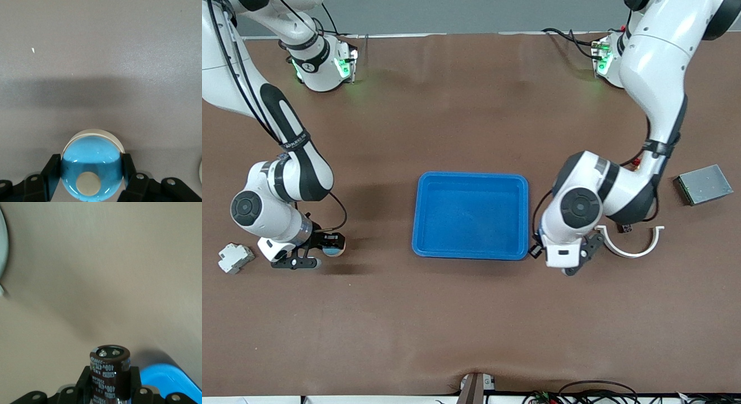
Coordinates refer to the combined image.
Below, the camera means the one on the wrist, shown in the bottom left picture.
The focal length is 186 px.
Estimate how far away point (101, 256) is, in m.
0.234
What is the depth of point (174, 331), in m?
0.247
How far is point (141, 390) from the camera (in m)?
0.119
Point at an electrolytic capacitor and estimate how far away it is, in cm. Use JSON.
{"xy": [109, 380], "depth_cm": 12.6}
